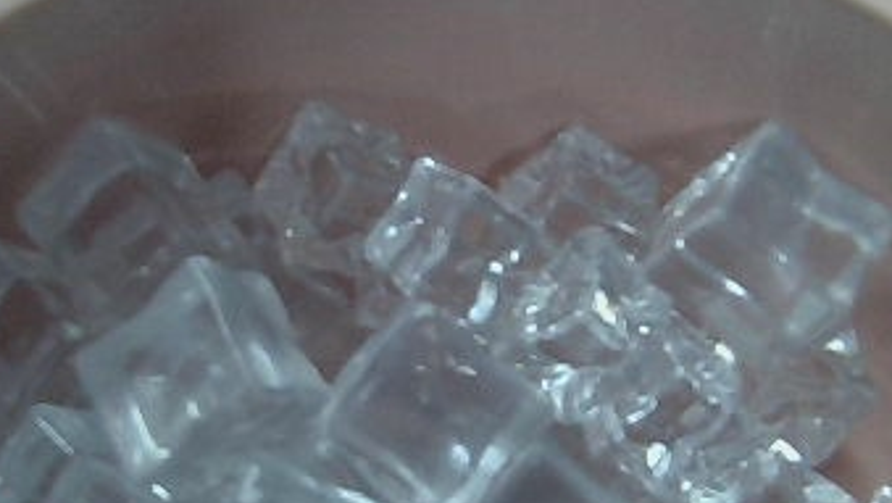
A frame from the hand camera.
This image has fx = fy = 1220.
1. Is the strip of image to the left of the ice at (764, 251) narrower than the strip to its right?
no
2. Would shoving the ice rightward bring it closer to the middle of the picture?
no
